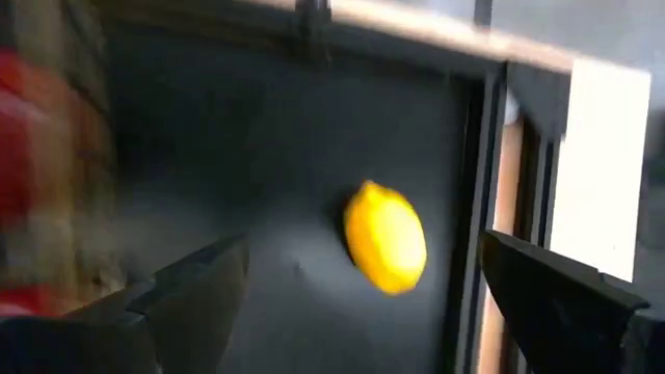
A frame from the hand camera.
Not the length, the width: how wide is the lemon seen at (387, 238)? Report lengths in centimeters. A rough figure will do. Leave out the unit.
7

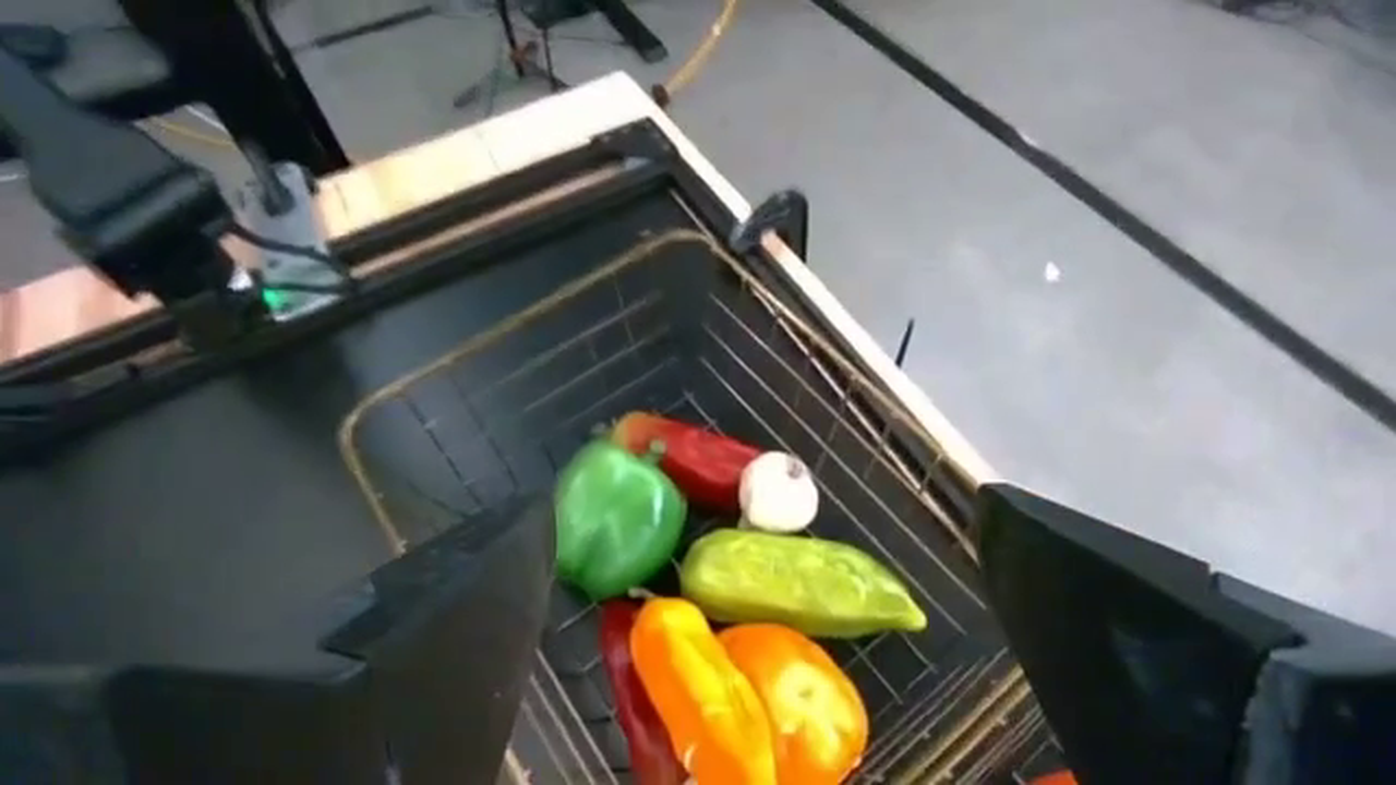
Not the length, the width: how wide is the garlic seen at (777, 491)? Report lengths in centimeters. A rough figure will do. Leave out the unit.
4

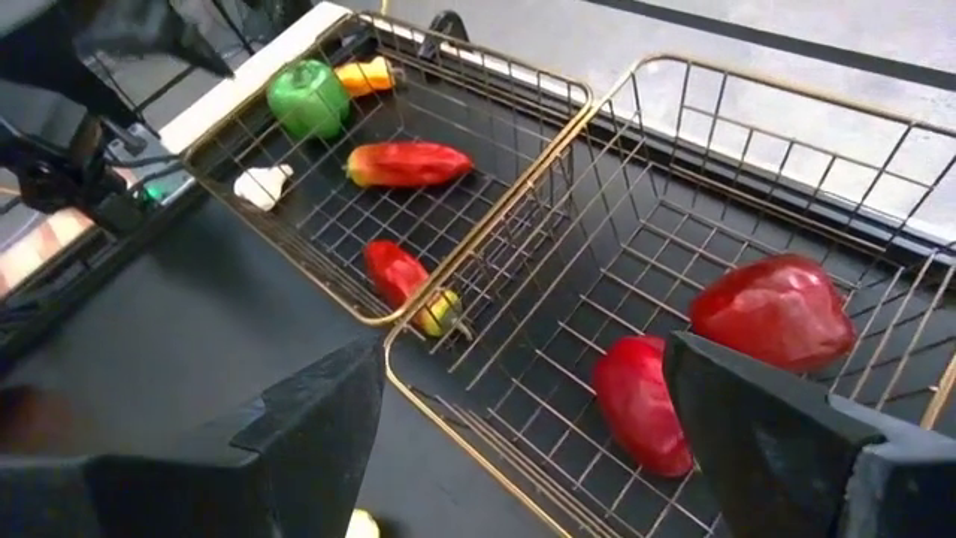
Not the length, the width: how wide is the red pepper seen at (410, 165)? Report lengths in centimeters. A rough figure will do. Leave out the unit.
5

